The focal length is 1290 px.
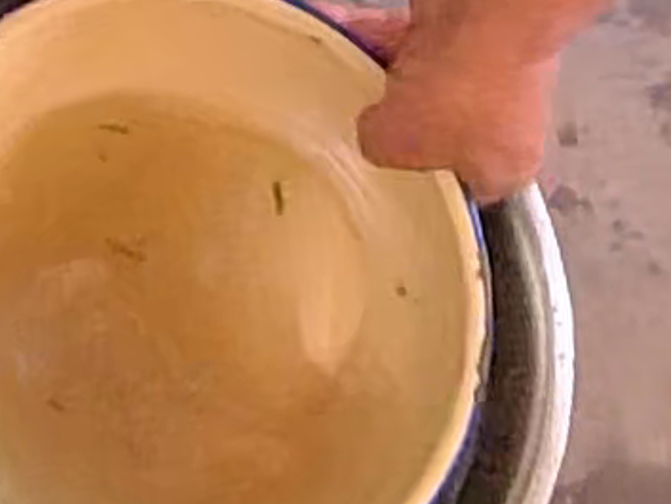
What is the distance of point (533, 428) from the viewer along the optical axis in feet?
1.594

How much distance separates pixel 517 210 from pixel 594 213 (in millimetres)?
115

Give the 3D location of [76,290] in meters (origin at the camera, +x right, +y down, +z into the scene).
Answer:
(-0.108, 0.016, 0.533)

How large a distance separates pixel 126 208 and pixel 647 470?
0.261m

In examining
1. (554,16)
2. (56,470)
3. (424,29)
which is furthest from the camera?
(56,470)

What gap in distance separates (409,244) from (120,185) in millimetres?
124

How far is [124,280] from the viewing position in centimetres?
53.7

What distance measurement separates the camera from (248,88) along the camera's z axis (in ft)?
1.771

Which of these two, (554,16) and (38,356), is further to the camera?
(38,356)

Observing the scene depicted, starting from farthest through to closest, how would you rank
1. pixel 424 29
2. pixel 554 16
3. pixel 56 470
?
pixel 56 470 > pixel 424 29 > pixel 554 16

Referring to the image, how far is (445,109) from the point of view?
41.0 centimetres

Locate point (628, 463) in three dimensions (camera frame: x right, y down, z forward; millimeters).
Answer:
(132, 95, 586)

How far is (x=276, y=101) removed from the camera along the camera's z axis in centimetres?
54.0

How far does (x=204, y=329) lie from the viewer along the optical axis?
0.539 metres

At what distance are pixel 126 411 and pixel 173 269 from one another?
0.063 m

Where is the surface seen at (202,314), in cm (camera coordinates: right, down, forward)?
(-5.6, 2.6, 54.0)

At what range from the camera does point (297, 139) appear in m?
0.541

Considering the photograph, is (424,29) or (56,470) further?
(56,470)

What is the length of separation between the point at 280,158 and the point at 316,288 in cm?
5.7

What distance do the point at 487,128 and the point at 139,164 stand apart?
18.3 cm

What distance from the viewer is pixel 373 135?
1.508 ft

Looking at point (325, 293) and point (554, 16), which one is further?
point (325, 293)

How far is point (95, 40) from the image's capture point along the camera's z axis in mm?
531
